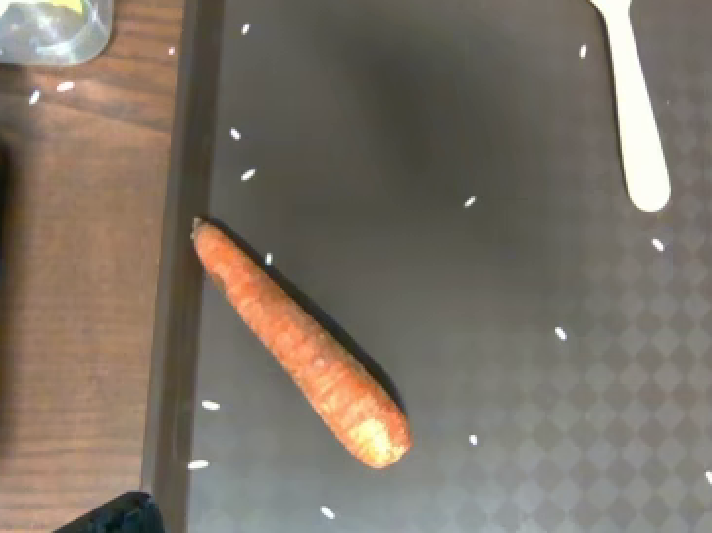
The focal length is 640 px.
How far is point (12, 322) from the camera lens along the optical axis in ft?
0.94

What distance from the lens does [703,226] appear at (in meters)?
0.30

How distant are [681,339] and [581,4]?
0.18 metres

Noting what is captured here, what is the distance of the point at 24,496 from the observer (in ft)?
0.89

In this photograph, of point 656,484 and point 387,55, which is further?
point 387,55

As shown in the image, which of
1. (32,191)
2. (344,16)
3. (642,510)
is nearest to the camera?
(642,510)

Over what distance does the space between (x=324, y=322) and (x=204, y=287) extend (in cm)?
5.3

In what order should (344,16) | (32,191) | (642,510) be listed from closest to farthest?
(642,510)
(32,191)
(344,16)

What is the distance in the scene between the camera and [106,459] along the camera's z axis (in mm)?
275

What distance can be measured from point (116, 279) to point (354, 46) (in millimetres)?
153

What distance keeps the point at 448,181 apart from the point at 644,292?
11.0 centimetres

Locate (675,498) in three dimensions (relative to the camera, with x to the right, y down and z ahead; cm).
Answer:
(14.9, 10.9, 27.3)

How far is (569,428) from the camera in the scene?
0.28m

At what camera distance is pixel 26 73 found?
31.0cm

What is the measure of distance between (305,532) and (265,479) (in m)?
0.03

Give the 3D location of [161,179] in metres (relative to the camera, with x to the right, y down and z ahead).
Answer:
(-0.084, -0.038, 0.301)

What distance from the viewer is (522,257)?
29.6 cm

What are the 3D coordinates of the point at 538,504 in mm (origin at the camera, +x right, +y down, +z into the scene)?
(81, 107, 271)

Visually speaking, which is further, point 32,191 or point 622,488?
point 32,191

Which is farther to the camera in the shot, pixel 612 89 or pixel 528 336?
pixel 612 89

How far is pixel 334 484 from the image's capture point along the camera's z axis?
0.27 m

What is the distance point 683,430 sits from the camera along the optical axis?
28.0cm

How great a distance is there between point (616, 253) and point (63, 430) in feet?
0.84
